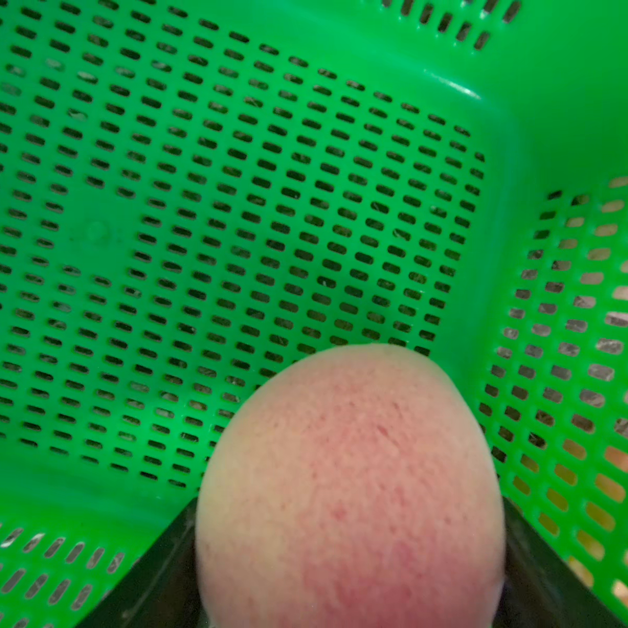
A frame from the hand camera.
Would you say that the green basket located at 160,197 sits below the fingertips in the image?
No
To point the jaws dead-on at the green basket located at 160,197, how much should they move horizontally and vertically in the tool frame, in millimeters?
71 mm to the left / 64 mm up
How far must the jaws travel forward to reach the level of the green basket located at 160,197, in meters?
Approximately 0.076 m
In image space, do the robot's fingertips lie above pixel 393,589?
Yes
